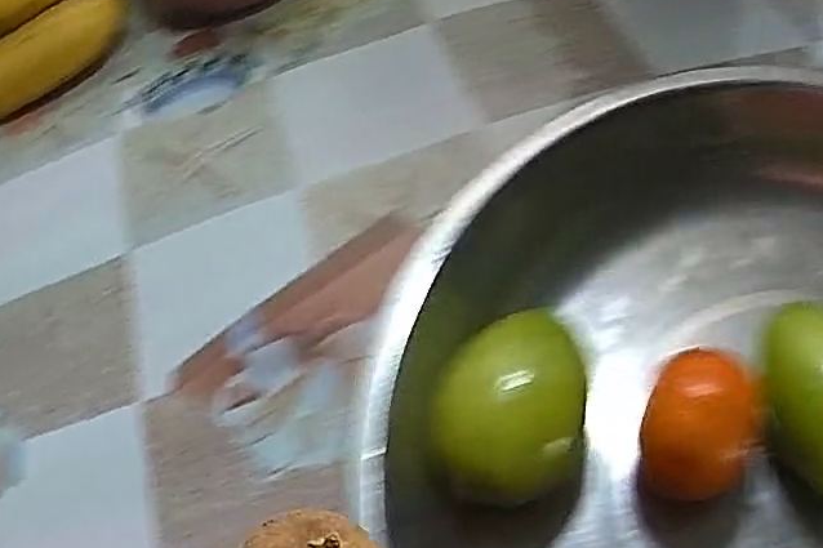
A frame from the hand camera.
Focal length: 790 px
Q: To tow the green fruit at <511, 399> over to the orange at <704, 415>, which way should the robot drag it, left or right?
A: Right.
Q: If you faced the camera, which of your ears, right or left, would be farther from the orange at <704, 415>?
A: Right.
